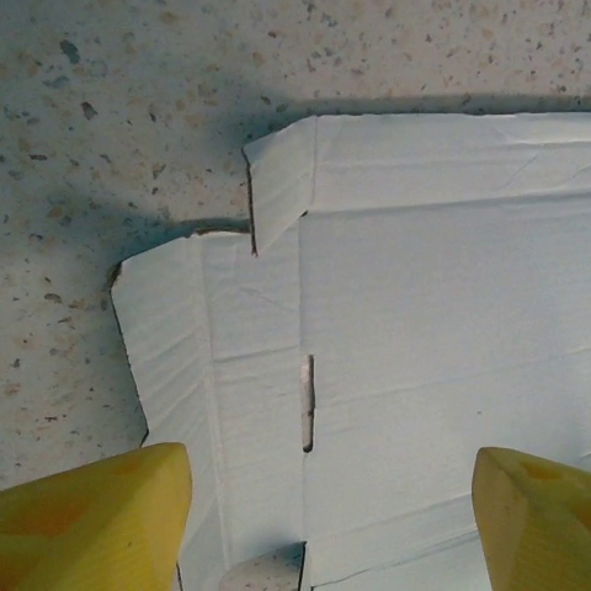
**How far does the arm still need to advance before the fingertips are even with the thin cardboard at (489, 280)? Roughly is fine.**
Approx. 3 inches.

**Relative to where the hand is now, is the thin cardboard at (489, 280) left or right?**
Right.

